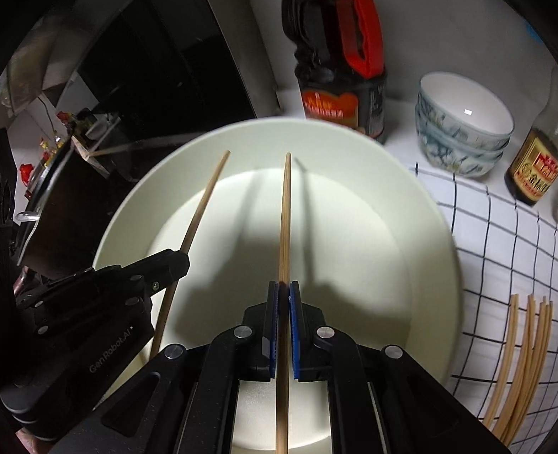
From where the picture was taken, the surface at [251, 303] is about 0.16 meters away.
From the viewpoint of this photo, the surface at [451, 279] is 0.09 meters away.
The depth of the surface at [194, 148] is 0.20 meters.
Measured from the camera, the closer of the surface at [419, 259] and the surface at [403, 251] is the surface at [419, 259].
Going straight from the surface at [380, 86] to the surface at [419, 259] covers 0.17 meters.
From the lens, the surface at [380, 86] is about 0.17 meters away.
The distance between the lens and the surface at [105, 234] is 0.17 meters.
